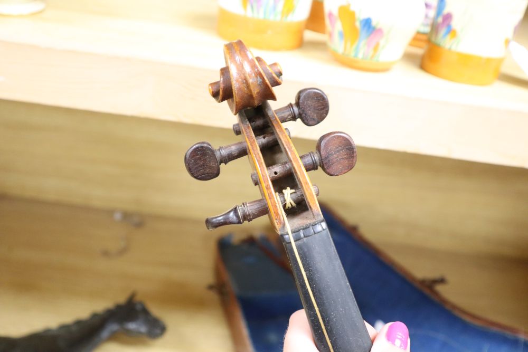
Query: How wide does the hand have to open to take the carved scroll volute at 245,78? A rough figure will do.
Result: Around 40 millimeters, I'd say.
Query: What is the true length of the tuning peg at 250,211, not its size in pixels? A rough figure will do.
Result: 69 millimeters or so.
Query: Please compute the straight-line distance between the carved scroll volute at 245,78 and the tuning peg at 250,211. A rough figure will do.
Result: About 76 millimeters, straight-line.
